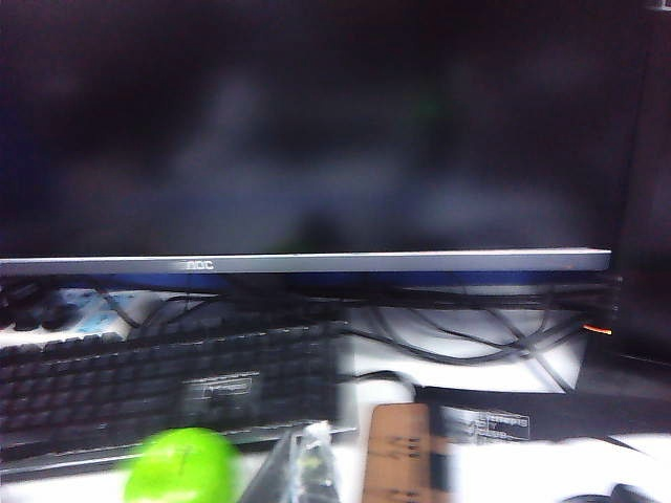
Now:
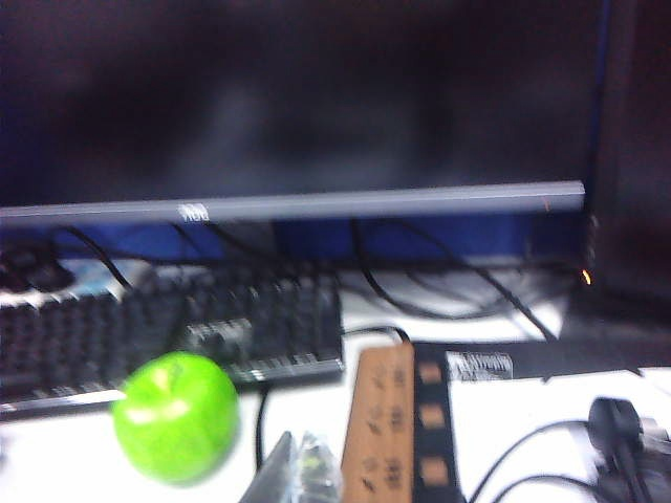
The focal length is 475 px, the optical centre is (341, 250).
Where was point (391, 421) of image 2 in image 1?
[406, 501]
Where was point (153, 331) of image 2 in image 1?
[160, 383]
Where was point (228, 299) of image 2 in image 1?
[236, 344]
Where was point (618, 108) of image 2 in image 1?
[648, 172]
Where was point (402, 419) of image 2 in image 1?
[417, 499]
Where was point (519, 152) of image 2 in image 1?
[541, 212]
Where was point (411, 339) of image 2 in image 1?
[423, 387]
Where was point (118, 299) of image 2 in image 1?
[125, 340]
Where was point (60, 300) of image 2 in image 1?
[65, 339]
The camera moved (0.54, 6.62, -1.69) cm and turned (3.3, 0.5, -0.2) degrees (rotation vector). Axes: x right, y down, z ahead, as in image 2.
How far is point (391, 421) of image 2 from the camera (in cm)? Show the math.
Match in image 1: (406, 501)
Lens distortion: small
Corrected for the turn = (406, 501) rotated by (-3.3, -0.5, 0.2) degrees = (403, 537)
Disparity in y = 537 - 421 = 116 px
Pixels from centre = 537 - 250 = 287 px
Depth = (focal length × move down - pixels from centre × move ahead) / disparity = (475 × 6.62 - 287 × (-1.69)) / 116 = (3144.5 - (-485.03)) / 116 = 3629.53 / 116 = 31.3 cm
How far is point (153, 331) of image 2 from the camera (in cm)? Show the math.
Match in image 1: (160, 383)
Lens distortion: small
Corrected for the turn = (160, 383) rotated by (-3.3, -0.5, 0.2) degrees = (151, 413)
Disparity in y = 413 - 331 = 82 px
Pixels from centre = 413 - 250 = 163 px
Depth = (focal length × move down - pixels from centre × move ahead) / disparity = (475 × 6.62 - 163 × (-1.69)) / 82 = (3144.5 - (-275.47)) / 82 = 3419.97 / 82 = 41.7 cm
